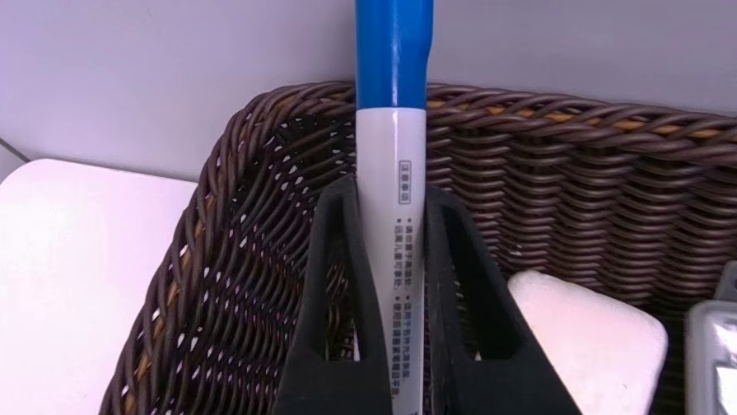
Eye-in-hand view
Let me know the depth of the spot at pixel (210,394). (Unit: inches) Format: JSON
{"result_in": 7.0}
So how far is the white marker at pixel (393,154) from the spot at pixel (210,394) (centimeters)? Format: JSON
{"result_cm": 11.2}
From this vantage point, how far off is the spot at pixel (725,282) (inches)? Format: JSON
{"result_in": 8.0}
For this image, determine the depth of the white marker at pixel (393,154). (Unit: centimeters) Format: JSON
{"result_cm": 12.2}
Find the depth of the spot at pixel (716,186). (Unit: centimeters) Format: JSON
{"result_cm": 16.7}
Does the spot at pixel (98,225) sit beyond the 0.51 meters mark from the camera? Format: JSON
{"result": false}
